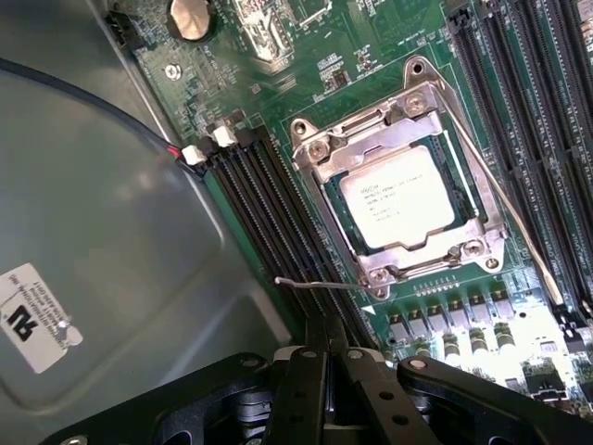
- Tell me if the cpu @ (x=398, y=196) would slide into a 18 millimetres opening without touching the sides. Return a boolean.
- false
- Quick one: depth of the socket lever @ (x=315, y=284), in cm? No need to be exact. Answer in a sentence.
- From where the picture was taken, the socket lever @ (x=315, y=284) is about 20 centimetres away.
